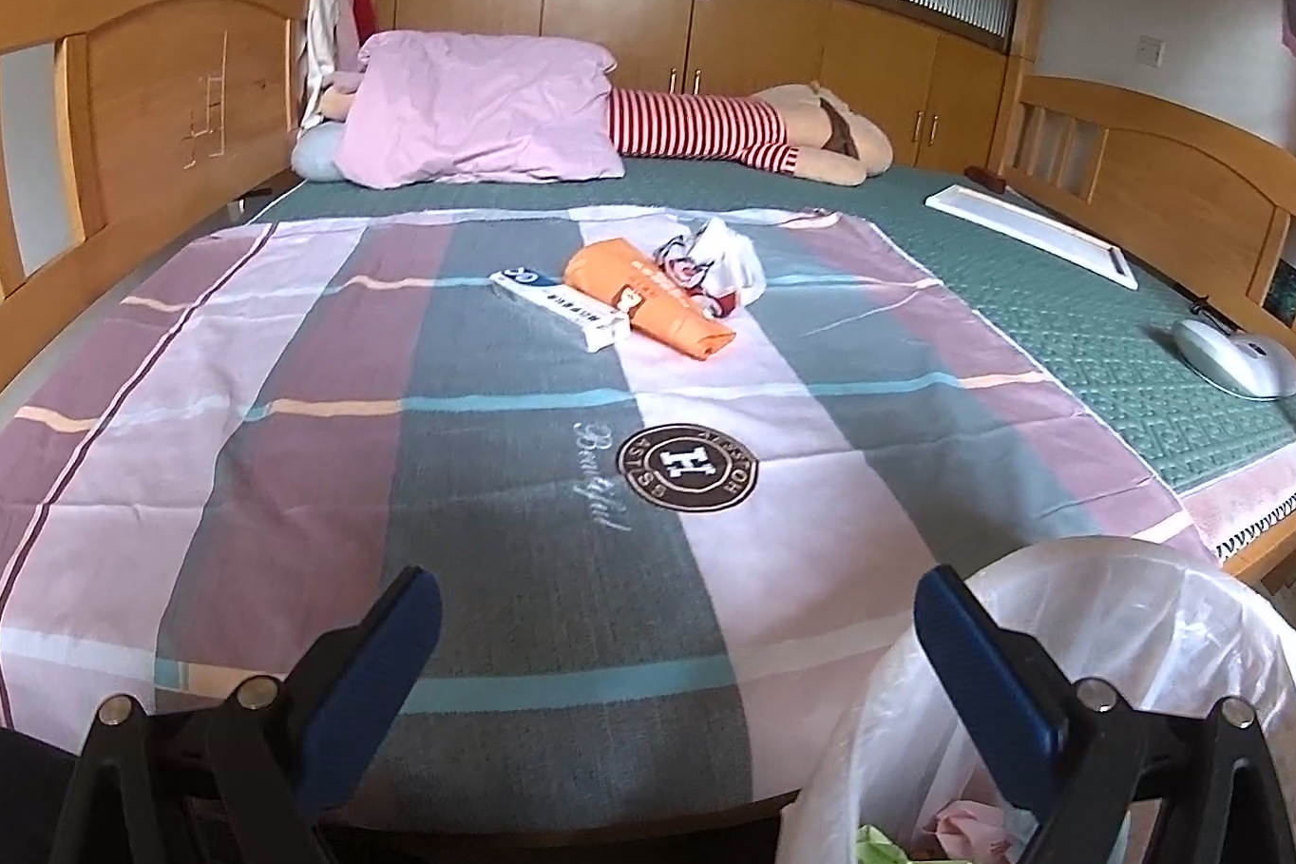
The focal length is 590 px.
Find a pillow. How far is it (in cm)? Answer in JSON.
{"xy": [479, 120], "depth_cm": 85.4}
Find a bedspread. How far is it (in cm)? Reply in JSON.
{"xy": [471, 406], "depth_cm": 36.6}
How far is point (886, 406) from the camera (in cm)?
41.9
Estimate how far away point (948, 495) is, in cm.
33.9
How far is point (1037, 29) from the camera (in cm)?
132.3
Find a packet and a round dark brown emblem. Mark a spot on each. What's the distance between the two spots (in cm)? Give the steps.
Packet: at (646, 297), depth ≈ 45.1 cm
Round dark brown emblem: at (688, 465), depth ≈ 34.3 cm
Gap in the image plane ≈ 12.3 cm
Depth gap = 45.1 − 34.3 = 10.8 cm
Total distance = √(gap in the image plane² + depth gap²) = √(12.3² + 10.8²) = 16.4 cm
